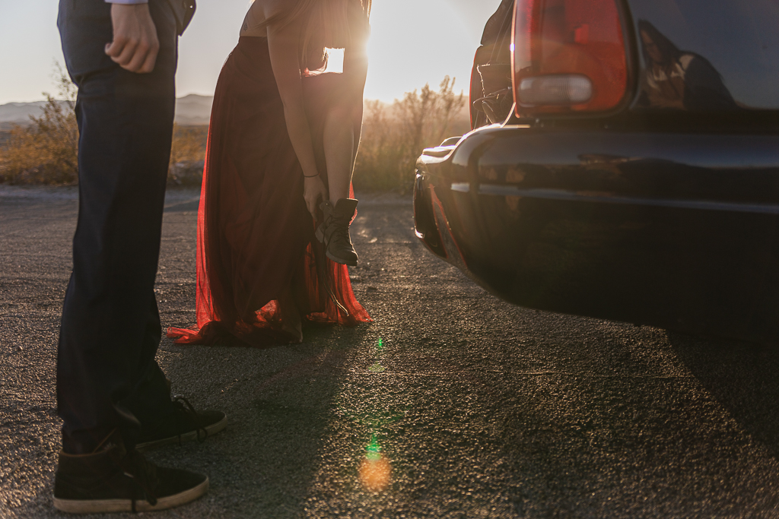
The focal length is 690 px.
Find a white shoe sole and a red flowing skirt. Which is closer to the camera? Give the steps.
White shoe sole: pixel (128, 504), depth ≈ 130.6 cm
Red flowing skirt: pixel (263, 214), depth ≈ 202.8 cm
Compare the depths: 130.6 < 202.8
Closer: white shoe sole
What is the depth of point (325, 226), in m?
2.00
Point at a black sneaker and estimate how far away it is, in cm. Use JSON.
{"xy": [121, 482], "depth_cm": 130.8}
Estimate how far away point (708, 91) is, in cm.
126.0
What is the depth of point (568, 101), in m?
1.32
